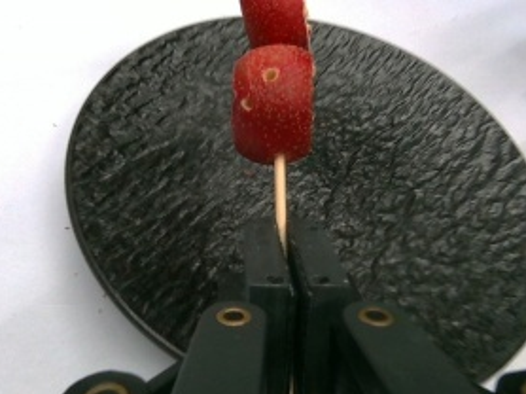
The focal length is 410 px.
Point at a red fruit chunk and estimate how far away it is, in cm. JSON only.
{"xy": [273, 71], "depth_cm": 10.0}
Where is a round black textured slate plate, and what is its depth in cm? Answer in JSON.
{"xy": [413, 182], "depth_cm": 19.4}
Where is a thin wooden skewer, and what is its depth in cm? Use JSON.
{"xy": [280, 201], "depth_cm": 11.0}
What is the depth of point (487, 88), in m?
0.264
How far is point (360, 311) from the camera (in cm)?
7.2
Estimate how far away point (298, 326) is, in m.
0.083
